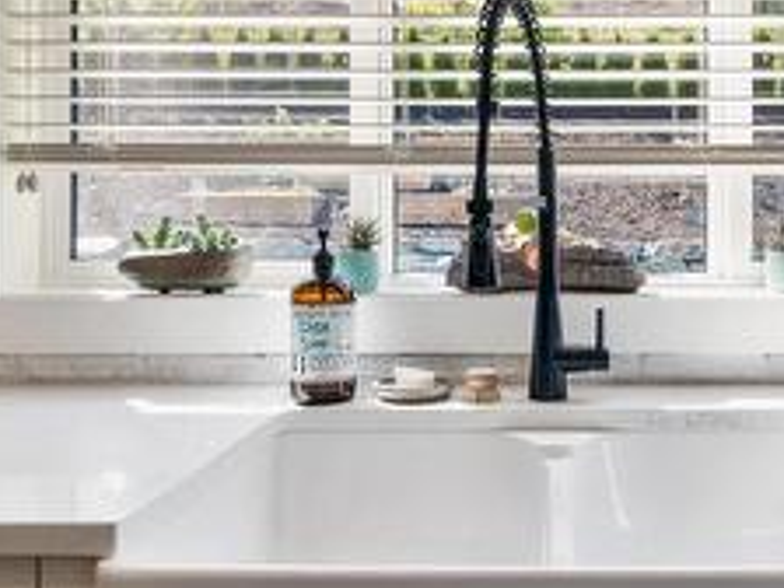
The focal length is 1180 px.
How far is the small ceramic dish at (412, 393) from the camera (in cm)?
167.9
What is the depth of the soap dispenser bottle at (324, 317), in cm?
166.6
